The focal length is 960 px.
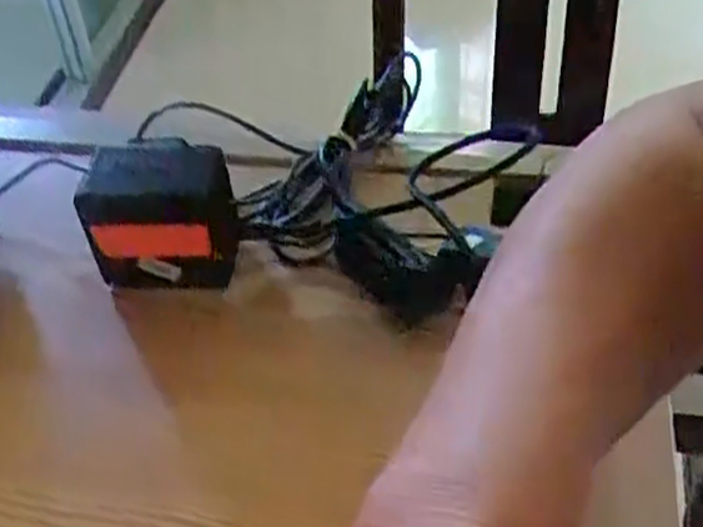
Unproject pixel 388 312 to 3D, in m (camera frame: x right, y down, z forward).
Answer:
(0.020, 0.027, 0.526)

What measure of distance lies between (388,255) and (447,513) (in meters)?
0.301

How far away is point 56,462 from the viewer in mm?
482

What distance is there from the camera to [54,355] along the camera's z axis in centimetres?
53.5

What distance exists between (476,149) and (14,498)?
360 millimetres

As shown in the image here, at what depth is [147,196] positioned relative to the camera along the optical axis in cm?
52.1

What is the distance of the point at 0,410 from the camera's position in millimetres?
504

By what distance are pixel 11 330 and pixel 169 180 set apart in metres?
0.127

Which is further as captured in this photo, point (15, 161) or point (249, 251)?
point (15, 161)

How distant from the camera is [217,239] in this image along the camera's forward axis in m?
0.544

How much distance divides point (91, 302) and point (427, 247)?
202mm

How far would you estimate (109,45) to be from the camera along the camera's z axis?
2.586 m

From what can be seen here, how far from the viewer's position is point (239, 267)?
556 mm

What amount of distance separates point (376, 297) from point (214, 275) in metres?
0.097

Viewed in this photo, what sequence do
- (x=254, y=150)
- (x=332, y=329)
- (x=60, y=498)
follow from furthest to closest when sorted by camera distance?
1. (x=254, y=150)
2. (x=332, y=329)
3. (x=60, y=498)

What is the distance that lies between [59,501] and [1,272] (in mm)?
170

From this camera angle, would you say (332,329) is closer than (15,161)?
Yes

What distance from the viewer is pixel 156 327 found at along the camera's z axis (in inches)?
22.07

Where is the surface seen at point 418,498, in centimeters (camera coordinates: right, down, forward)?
(1.7, 6.1, 24.7)

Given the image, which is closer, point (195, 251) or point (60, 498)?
point (60, 498)

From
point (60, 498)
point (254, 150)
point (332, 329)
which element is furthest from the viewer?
point (254, 150)

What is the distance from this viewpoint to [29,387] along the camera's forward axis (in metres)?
0.519

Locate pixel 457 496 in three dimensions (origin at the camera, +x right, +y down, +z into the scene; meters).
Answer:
(0.026, 0.058, 0.239)
